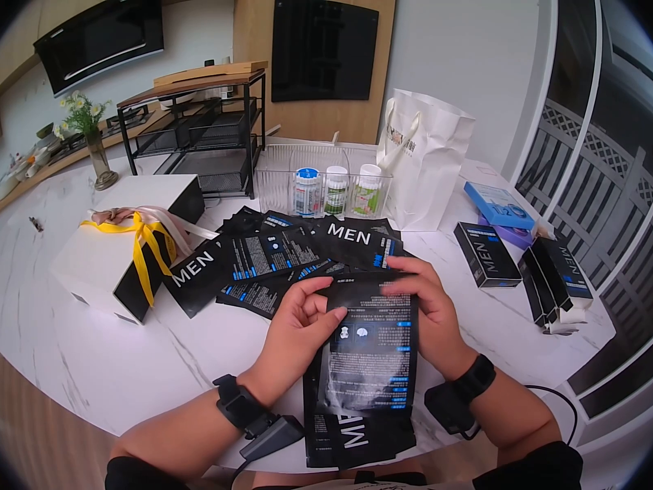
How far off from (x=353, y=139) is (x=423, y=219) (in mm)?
1223

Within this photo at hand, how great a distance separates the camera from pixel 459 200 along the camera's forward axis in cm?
62.0

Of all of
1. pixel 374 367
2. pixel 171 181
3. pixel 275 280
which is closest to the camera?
pixel 374 367

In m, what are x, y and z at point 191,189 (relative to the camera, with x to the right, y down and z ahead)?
(-0.259, -0.107, 0.425)

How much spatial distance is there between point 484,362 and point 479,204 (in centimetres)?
46.2

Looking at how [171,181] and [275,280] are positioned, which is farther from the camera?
[171,181]

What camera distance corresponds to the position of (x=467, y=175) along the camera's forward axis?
779 mm

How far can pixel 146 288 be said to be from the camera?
0.28 m

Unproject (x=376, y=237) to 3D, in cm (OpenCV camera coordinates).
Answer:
(9.3, -1.4, 45.7)

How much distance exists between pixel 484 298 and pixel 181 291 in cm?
51.8

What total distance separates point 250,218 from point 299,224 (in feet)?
0.31

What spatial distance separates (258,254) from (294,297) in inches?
6.07

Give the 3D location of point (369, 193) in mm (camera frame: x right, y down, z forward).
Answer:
(82, -98, 471)

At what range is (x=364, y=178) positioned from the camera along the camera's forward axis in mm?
486

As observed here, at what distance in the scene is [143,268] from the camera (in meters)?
0.28

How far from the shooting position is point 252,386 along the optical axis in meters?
0.20

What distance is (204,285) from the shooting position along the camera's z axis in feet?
1.16

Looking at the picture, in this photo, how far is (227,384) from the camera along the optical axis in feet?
0.67

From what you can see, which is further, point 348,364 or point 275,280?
point 275,280

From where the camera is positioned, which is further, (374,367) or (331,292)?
(331,292)

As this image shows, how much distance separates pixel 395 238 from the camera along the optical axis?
467 mm

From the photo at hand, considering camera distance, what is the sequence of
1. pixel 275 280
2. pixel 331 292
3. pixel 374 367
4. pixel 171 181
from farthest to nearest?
1. pixel 171 181
2. pixel 275 280
3. pixel 331 292
4. pixel 374 367

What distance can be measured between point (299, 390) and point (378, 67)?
1.62 m
